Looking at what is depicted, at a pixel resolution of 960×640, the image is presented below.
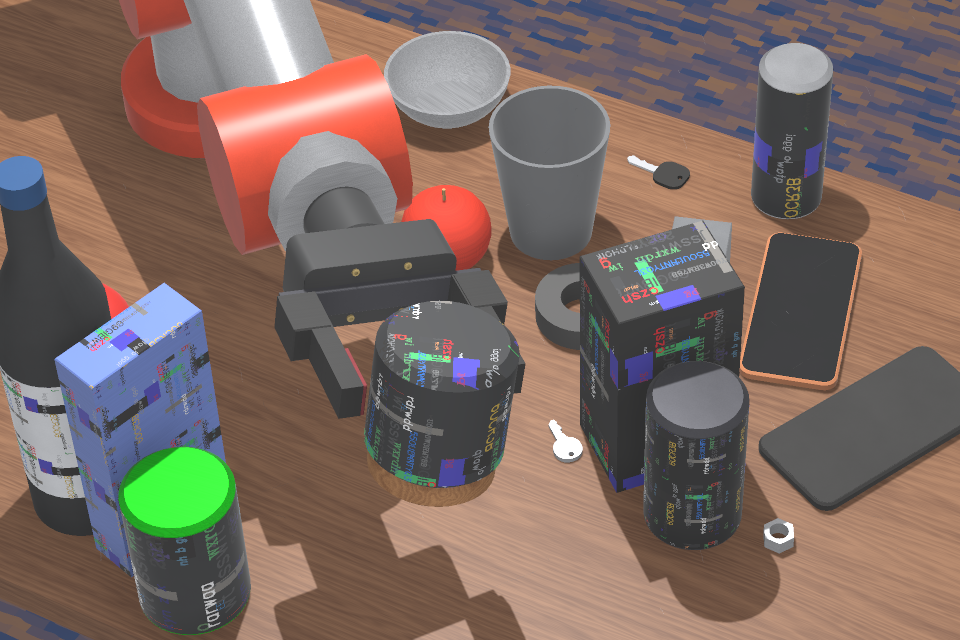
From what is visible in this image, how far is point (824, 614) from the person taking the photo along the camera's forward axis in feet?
5.533

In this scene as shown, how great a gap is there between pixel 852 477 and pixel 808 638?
0.134m

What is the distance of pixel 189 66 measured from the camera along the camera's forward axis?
6.461ft

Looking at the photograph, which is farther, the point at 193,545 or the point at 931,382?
the point at 931,382

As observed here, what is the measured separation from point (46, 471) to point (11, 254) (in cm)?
17.9

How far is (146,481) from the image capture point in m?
1.638

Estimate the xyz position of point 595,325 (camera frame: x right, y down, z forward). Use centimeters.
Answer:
(7.5, 0.4, 169.2)

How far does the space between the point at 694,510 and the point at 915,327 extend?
268mm

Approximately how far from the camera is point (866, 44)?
10.506ft

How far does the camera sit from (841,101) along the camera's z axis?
313.2cm

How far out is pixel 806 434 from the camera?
1.782m

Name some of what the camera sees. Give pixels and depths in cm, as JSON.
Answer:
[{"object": "bowl", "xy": [447, 78], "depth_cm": 205.0}]

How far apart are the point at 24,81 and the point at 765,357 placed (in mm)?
651

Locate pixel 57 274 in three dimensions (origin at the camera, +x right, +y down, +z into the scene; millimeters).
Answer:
(-261, -28, 1601)

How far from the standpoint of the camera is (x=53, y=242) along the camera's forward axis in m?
1.592

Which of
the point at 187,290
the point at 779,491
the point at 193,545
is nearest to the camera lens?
the point at 193,545

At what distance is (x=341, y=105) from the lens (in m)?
1.670

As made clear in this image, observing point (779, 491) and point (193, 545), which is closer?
point (193, 545)
